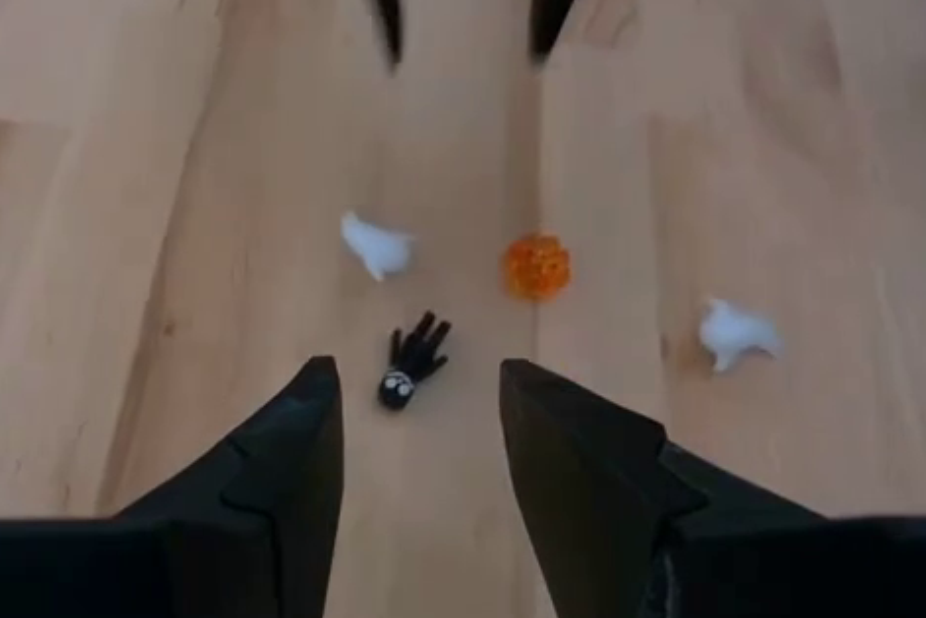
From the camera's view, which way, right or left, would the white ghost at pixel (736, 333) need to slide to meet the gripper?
left
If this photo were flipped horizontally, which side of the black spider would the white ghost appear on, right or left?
left
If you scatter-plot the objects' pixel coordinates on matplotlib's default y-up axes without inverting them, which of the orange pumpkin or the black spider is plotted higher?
the black spider
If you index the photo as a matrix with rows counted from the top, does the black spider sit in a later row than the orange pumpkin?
yes
